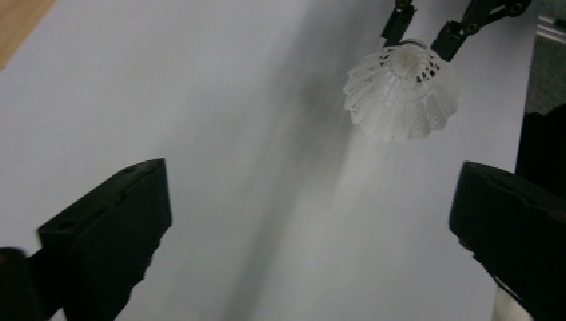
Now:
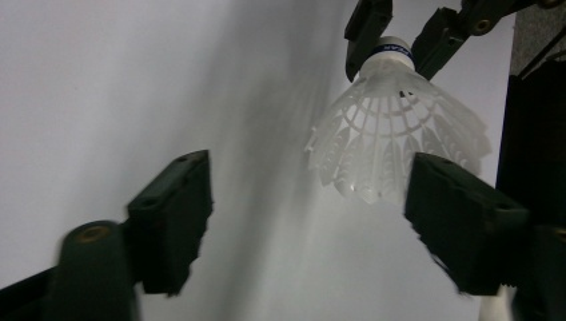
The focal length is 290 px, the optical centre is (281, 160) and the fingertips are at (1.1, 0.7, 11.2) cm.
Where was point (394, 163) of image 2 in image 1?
[406, 119]
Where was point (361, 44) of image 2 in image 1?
[390, 39]
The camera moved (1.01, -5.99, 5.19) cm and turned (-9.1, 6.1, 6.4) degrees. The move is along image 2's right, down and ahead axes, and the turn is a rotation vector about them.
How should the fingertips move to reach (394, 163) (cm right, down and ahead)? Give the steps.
In image 1: (406, 119)
Lens distortion: small
With the camera's turn undone = (406, 119) rotated by (9.1, -6.1, -6.4) degrees = (367, 61)
Shift in y = 61 - 163 = -102 px
Pixels from centre = 61 - 160 = -99 px
Depth = (focal length * move down - pixels from centre * move ahead) / shift = (290 * (-5.99) - (-99) * 5.19) / (-102) = (-1737.1 - (-513.81)) / (-102) = -1223.29 / (-102) = 12.0 cm
Right of the camera = (x - centre x) * depth / focal length = (394 - 281) * 12.0 / 290 = 4.7 cm
Down from the camera = (y - centre y) * depth / focal length = (163 - 160) * 12.0 / 290 = 0.1 cm
From the fingertips = (right, down, depth) - fingertips = (4.7, 0.1, 12.0) - (1.1, 0.7, 11.2) = (3.6, -0.6, 0.8) cm
Is that point where the fingertips would close? maybe
